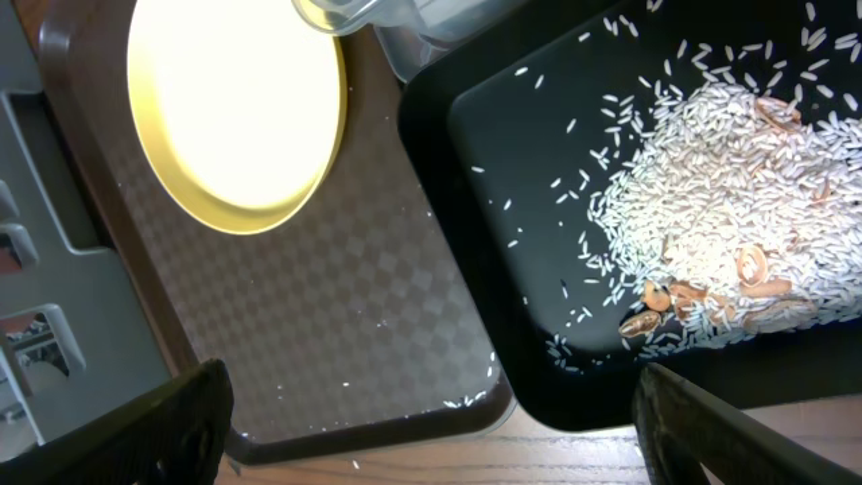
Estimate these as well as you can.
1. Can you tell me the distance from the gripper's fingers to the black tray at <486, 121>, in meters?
0.173
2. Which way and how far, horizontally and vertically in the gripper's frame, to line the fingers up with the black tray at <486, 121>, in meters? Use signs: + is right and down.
[0.031, -0.032]
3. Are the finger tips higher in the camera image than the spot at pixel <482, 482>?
yes
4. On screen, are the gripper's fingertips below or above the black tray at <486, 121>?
below
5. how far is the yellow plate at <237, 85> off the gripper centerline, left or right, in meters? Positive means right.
-0.131
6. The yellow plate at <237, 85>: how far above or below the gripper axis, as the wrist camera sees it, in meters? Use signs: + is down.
-0.044
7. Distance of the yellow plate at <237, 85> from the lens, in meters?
0.296
